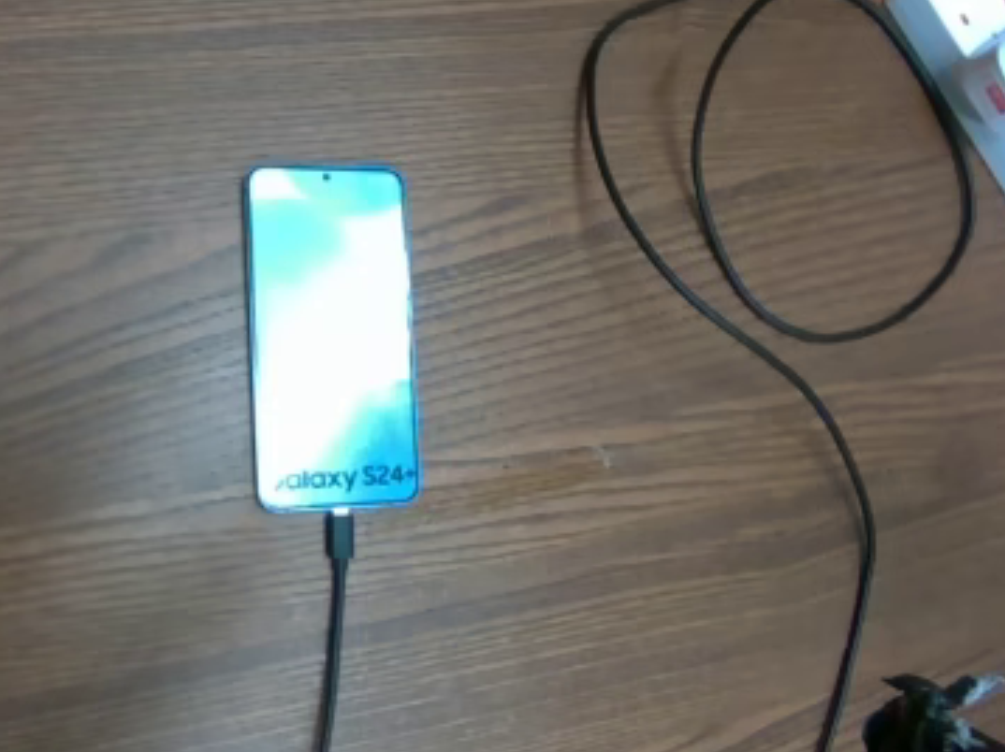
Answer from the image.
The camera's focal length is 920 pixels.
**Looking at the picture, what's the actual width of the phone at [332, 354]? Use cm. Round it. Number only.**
7

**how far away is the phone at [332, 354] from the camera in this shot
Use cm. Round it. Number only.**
42

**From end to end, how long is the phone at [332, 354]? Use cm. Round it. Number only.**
16

